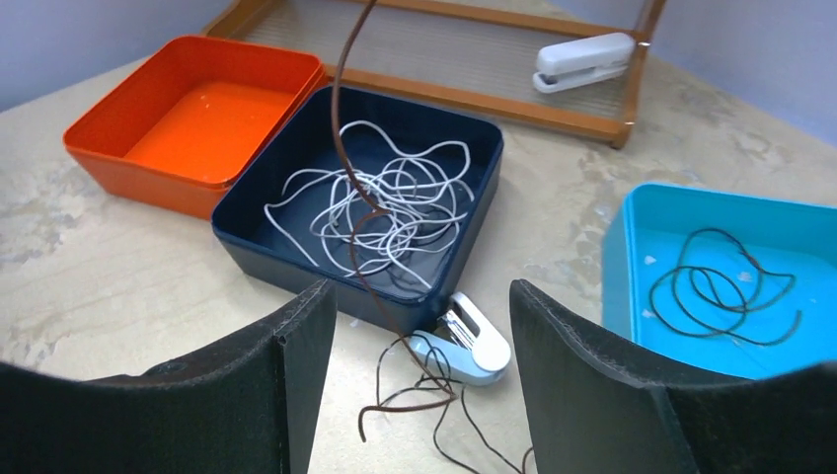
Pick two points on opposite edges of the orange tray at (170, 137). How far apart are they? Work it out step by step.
Real span ≈ 20.1 cm
Edge pixels: (120, 194), (251, 44)
Span in pixels = sqrt((251 - 120)^2 + (194 - 44)^2) = 199 px
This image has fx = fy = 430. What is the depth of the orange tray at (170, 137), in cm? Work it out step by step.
Distance = focal length * real span / span in pixels = 430 * 20.1 / 199 = 43.4 cm
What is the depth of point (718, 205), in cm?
32.3
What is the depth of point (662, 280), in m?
0.337
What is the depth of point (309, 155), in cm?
41.3
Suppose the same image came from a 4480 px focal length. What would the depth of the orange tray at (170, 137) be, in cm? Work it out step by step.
Distance = focal length * real span / span in pixels = 4480 * 20.1 / 199 = 452.5 cm
